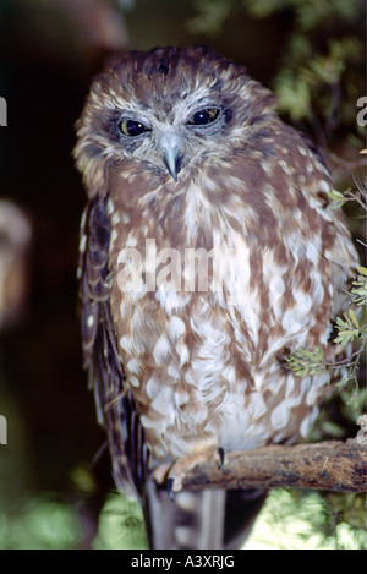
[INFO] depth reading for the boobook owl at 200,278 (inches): 15.8
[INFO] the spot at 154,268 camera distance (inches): 16.0
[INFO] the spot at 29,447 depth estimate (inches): 17.5
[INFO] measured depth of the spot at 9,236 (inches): 17.8
